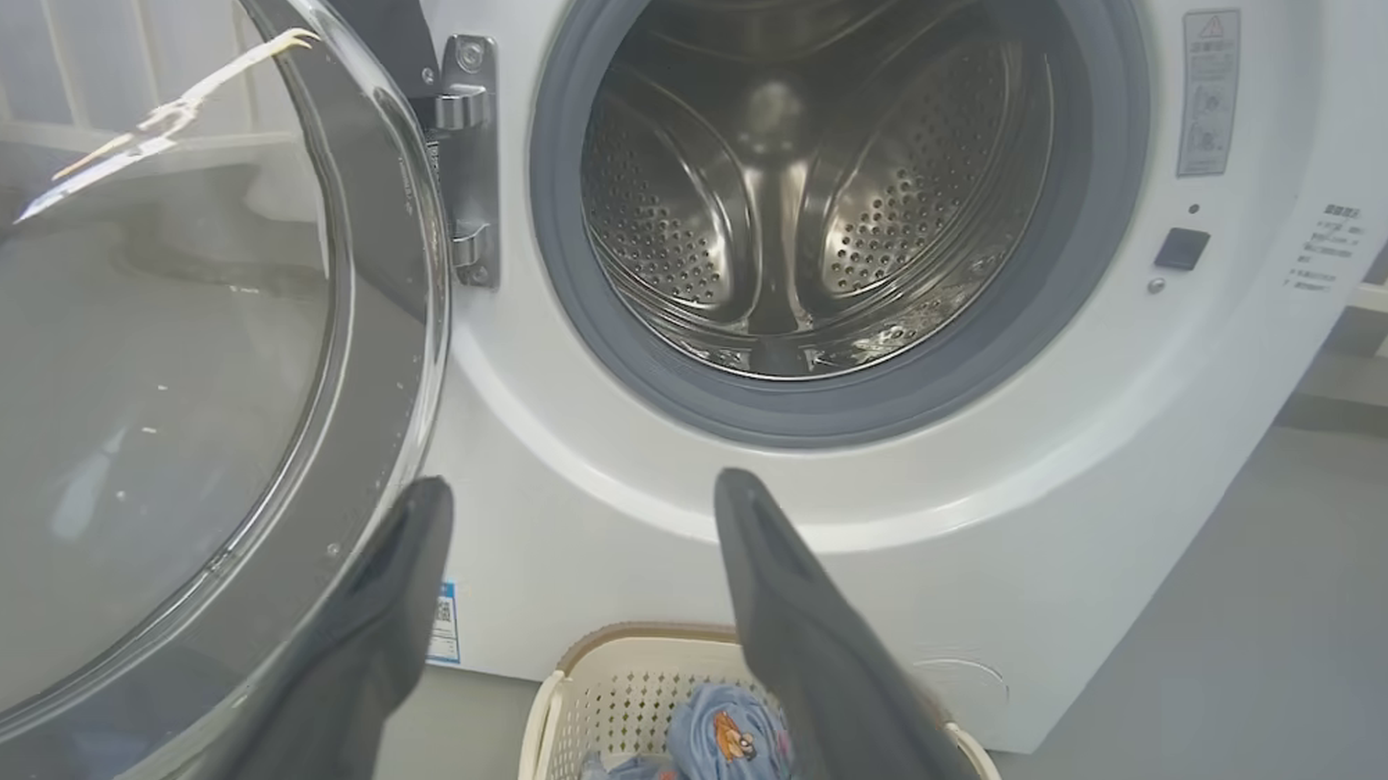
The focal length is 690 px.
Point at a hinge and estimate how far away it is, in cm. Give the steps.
Location: (464, 131)
Edges: (460, 35), (466, 285)
Apparent span = sqrt((466 - 460)^2 + (285 - 35)^2) = 250 px
Physical span ≈ 13.9 cm
Depth = focal length * physical span / apparent span = 690 * 13.9 / 250 = 38.4 cm
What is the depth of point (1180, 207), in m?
0.35
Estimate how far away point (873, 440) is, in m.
0.45
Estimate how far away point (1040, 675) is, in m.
0.51
